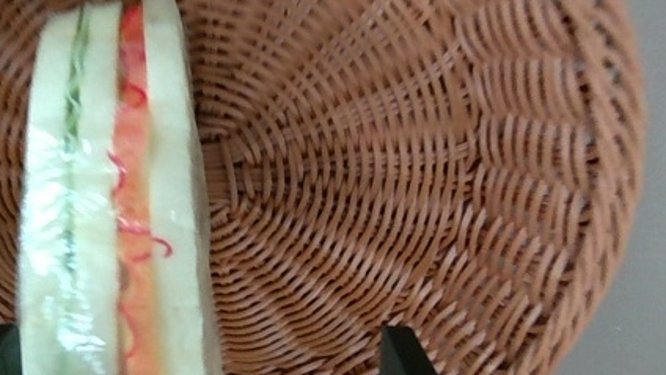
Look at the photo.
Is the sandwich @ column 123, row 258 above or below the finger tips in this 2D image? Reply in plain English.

In the 2D image, the sandwich @ column 123, row 258 is above the finger tips.

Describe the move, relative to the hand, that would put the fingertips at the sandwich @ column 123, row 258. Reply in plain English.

2.3 centimetres left, 2.0 centimetres up and 0.6 centimetres forward to get there.

